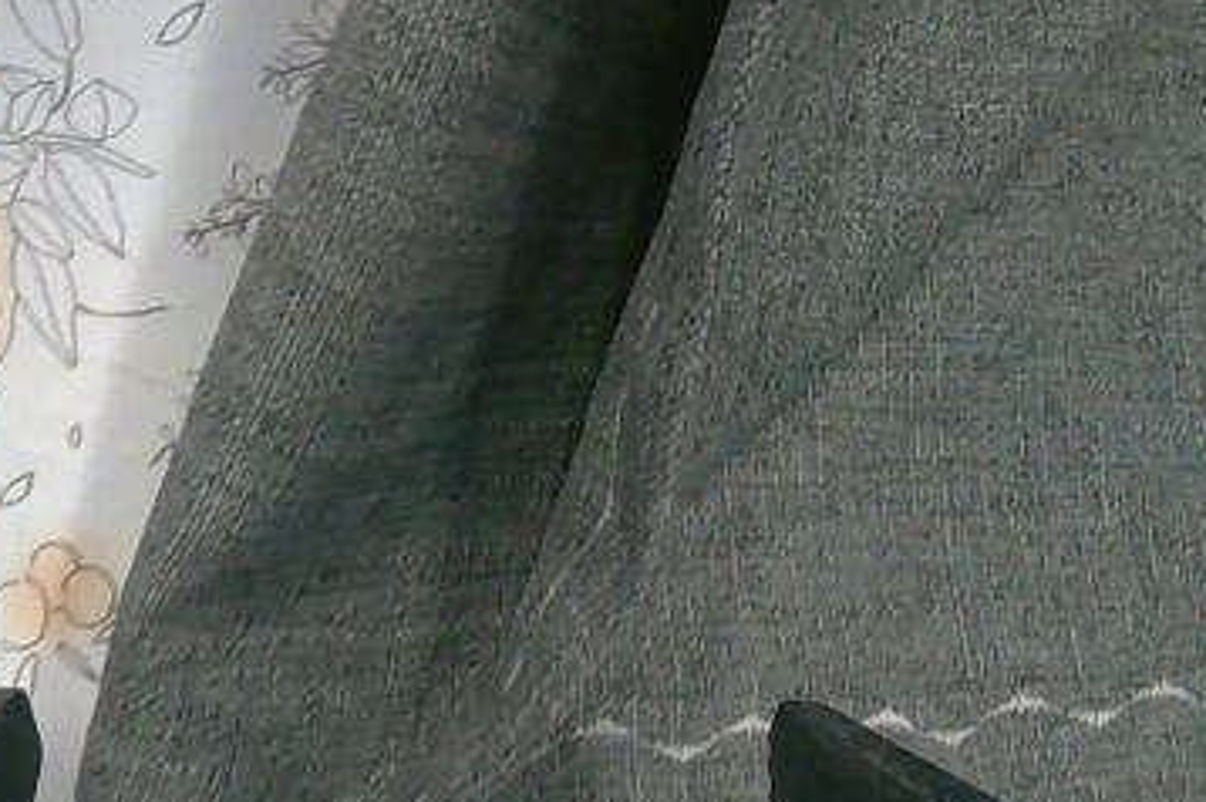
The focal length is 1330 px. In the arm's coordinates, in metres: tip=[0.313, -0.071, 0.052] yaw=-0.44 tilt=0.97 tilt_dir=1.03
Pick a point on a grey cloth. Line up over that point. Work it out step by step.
Grey cloth: pixel (867, 254)
Where the gripper would land: (376, 720)
Offset right in the picture ≈ 0.075 m
Offset up in the picture ≈ 0.069 m
Picture right, in the arm's axes = (cos(yaw), sin(yaw)) = (cos(-0.44), sin(-0.44)) = (0.905, -0.426)
Picture up, in the arm's axes = (-sin(yaw), cos(yaw)) = (0.426, 0.905)
Move = offset right · picture right + offset up · picture up = 0.075 · (0.905, -0.426) + 0.069 · (0.426, 0.905) = (0.097, 0.030) m
Goal = tip + move = (0.313, -0.071) + (0.097, 0.030) = (0.410, -0.041) m
Length of the move = √(0.097² + 0.030²) = 0.102 m
Lined up before the move (within 0.02 m)? 0.102 ≥ 0.02, so no
